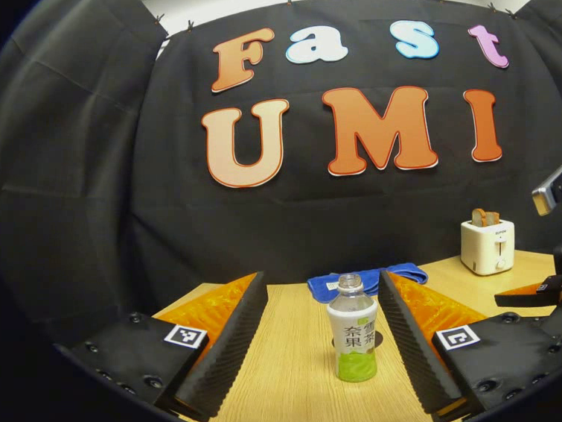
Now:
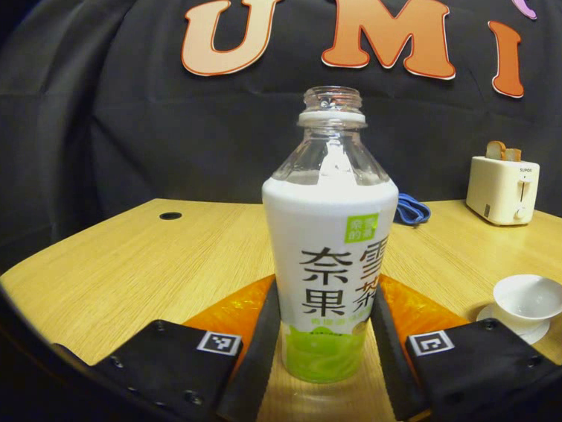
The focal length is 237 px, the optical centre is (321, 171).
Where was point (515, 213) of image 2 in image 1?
[496, 265]
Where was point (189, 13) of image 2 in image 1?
[205, 120]
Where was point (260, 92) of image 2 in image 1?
[283, 200]
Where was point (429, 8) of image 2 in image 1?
[411, 98]
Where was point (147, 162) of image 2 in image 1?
[191, 255]
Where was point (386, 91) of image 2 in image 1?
[383, 189]
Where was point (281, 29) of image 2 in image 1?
[290, 141]
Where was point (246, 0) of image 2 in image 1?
[254, 110]
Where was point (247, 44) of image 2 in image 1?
[265, 159]
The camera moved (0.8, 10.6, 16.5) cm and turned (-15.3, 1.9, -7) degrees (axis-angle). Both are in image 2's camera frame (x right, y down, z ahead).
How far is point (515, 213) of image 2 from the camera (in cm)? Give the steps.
Same point in image 1: (496, 265)
Lens distortion: too large to triangulate
Estimated depth ≈ 38.2 cm
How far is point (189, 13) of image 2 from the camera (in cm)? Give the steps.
Same point in image 1: (205, 120)
Lens distortion: too large to triangulate
Estimated depth ≈ 47.4 cm
